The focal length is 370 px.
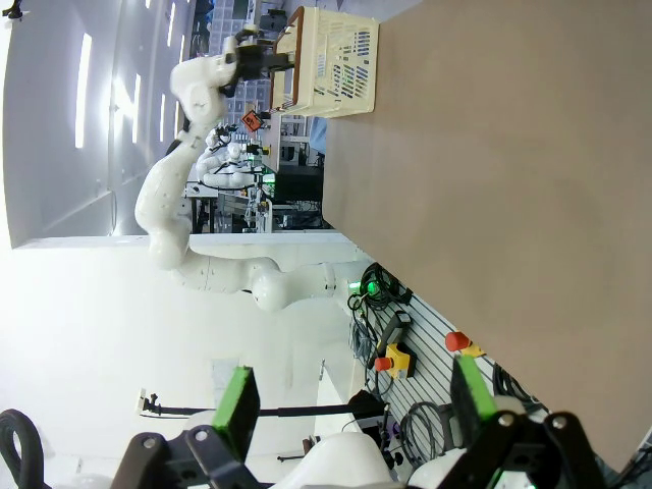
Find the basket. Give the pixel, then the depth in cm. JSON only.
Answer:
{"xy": [341, 52], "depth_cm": 79.9}

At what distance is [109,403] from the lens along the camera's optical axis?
1.930 metres

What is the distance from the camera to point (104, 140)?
3.431 meters

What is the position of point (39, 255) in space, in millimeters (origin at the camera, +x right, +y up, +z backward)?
(-1642, -13, -1653)

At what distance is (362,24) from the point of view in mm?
792

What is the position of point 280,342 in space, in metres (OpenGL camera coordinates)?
(-0.270, -0.525, -2.101)

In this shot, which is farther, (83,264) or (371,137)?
(83,264)

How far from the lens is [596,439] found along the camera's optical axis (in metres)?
0.306

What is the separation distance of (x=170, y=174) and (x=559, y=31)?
0.929 metres

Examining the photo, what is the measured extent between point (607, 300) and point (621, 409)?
12.4 cm

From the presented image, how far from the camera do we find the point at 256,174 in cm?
295.0

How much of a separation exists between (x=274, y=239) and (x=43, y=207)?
1822 millimetres

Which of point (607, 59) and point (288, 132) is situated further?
point (288, 132)

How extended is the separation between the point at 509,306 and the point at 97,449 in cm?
275.3

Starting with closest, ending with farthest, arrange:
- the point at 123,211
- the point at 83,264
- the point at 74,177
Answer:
the point at 83,264
the point at 74,177
the point at 123,211

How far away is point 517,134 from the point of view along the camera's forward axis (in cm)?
44.0

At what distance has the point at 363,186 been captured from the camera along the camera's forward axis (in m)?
0.961

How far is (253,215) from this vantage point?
332.9 centimetres
